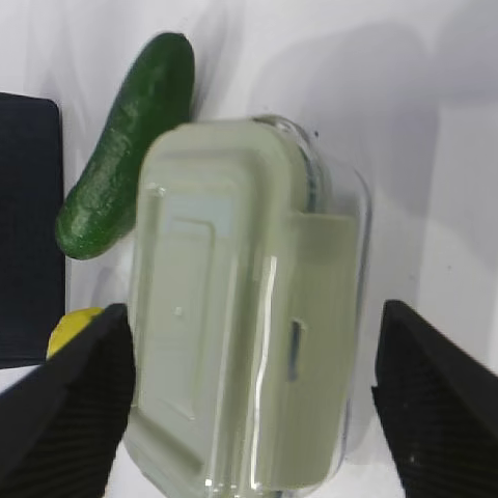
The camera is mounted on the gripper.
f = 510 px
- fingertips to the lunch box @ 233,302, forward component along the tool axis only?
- The lunch box @ 233,302 is 0.042 m ahead.
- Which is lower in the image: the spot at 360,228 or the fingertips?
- The fingertips are lower in the image.
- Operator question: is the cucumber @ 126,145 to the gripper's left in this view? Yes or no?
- Yes.
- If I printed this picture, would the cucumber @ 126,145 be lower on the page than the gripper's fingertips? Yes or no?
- No.
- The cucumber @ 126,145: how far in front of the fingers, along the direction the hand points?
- 0.181 m ahead.
